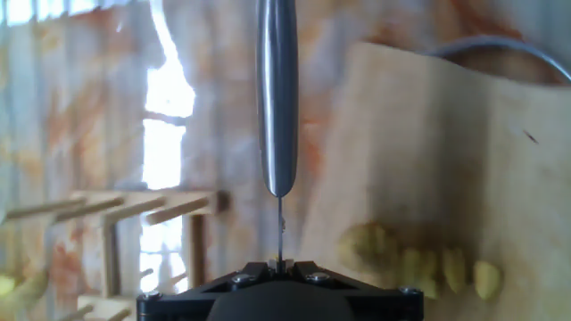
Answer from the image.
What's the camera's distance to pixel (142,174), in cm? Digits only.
40.5

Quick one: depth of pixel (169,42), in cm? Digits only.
39.0

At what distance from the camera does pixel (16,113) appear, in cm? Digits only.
43.6

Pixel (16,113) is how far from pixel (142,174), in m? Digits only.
0.163

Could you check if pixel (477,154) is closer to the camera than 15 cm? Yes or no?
No

